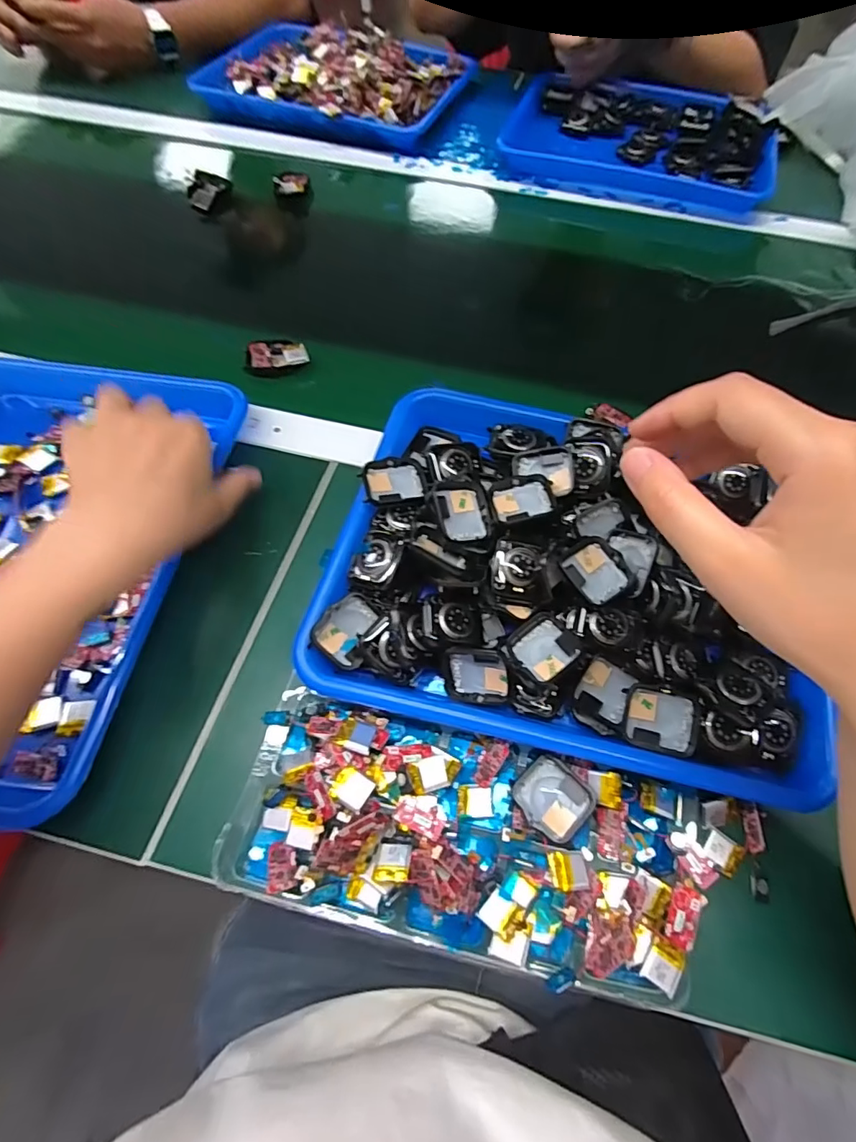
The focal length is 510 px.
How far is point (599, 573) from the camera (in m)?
0.32
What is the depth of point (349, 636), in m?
0.31
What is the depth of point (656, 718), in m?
0.29
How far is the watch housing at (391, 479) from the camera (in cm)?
35.9
